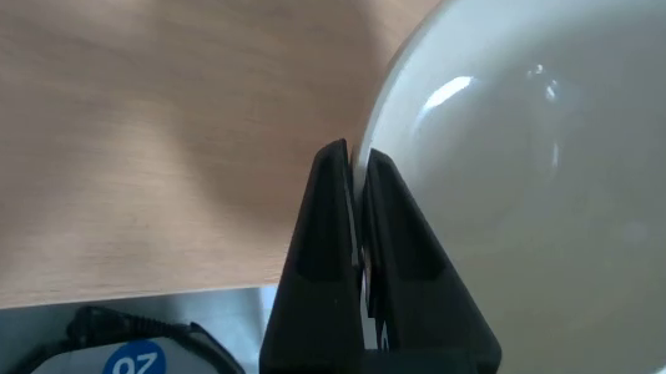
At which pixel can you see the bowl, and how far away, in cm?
(549, 162), 15.6 cm

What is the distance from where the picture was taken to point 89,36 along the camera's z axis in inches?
4.28

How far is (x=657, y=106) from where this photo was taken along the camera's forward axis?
0.140 m

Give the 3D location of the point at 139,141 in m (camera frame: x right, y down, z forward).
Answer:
(-0.057, -0.013, 0.117)

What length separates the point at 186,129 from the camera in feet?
0.417

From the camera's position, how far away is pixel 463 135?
150 mm

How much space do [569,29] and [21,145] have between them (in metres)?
0.162

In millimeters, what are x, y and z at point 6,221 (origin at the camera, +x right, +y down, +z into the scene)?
(-78, 8, 95)

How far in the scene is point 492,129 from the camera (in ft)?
0.496

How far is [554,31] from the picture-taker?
0.131 meters

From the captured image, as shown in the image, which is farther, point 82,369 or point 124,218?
point 82,369

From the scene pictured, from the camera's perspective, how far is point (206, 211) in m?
0.131

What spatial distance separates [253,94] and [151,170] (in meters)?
0.046

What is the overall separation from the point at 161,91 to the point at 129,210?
0.037 metres

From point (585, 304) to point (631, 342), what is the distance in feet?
0.056

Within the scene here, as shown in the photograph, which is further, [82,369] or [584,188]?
[82,369]

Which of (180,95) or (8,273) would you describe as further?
(180,95)

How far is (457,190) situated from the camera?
0.508ft
